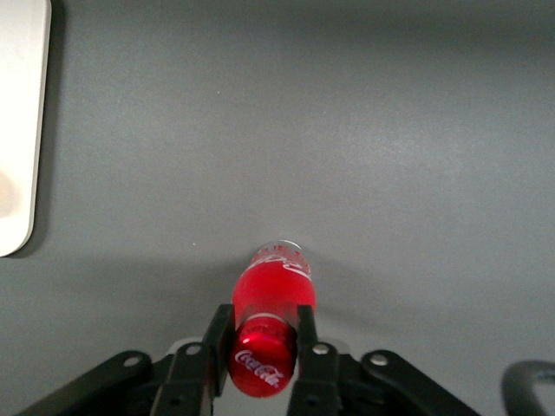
> depth from camera for the cream-beige tray near [18, 131]
Tell me briefly.
Depth: 0.307 m.
> Give the depth of pixel [323, 105] relative to the camera. Tell me briefly.
Estimated at 0.306 m.
> What's the z-distance of the coke bottle near [271, 299] from the camera? Tell me briefly.
The depth is 0.158 m.
> Range to pixel [413, 268]? Tell me briefly.
It's about 0.309 m away.
> Work out how far pixel [82, 259] is from the camera's viewpoint. Tell me briefly.
I'd say 0.312 m.
